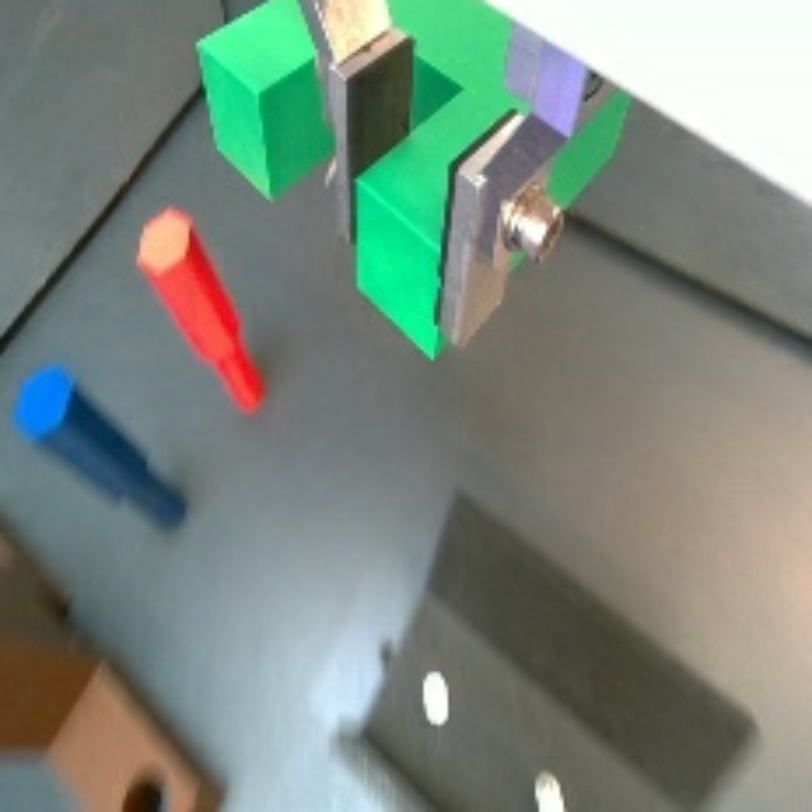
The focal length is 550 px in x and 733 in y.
Input: Estimate the camera's range to the red peg @ (173, 257).
(A) 12.3 inches
(B) 8.2 inches
Output: (B) 8.2 inches
Input: I need the length of the red peg @ (173, 257).
(A) 4.0 inches
(B) 6.0 inches
Output: (A) 4.0 inches
Input: Edge to edge, how wide is the red peg @ (173, 257)? [inches]
Output: 0.9 inches.
